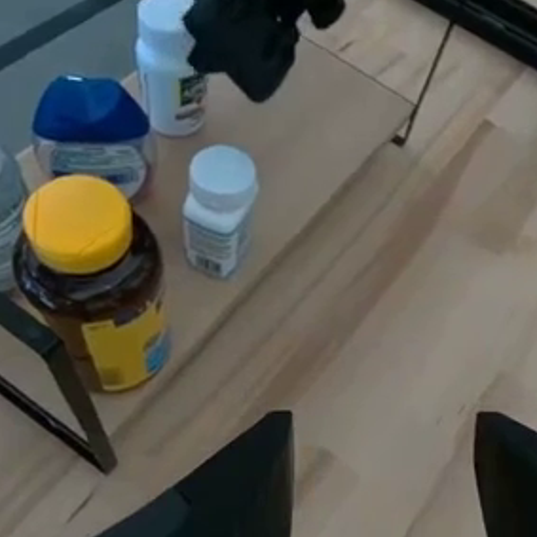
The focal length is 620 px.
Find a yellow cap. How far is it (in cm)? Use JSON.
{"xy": [78, 211], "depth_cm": 28.1}
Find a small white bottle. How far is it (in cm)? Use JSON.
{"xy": [222, 192], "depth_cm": 36.9}
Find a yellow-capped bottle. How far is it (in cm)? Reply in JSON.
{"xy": [88, 257], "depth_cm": 27.9}
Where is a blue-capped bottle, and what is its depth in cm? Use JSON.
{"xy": [92, 122], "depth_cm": 37.2}
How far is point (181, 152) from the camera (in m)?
0.482
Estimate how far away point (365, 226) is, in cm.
54.2
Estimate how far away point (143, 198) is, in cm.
44.9
